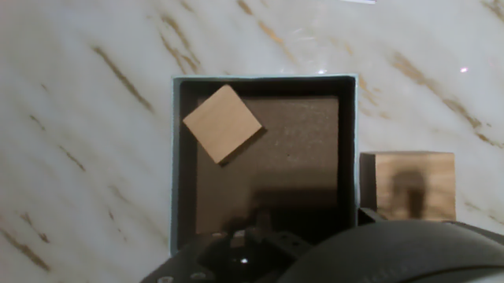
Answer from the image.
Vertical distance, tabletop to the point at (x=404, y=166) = 6.2 centimeters
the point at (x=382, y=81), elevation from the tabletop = 0.0 centimeters
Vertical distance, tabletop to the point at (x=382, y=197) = 6.3 centimeters
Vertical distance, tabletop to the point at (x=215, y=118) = 5.4 centimeters
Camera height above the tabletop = 34.9 centimeters
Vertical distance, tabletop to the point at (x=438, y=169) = 6.2 centimeters
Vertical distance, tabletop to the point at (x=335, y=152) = 0.0 centimeters
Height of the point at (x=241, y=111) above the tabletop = 5.5 centimeters
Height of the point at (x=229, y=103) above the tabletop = 5.4 centimeters
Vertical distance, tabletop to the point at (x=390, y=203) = 6.3 centimeters
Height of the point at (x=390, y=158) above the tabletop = 6.2 centimeters
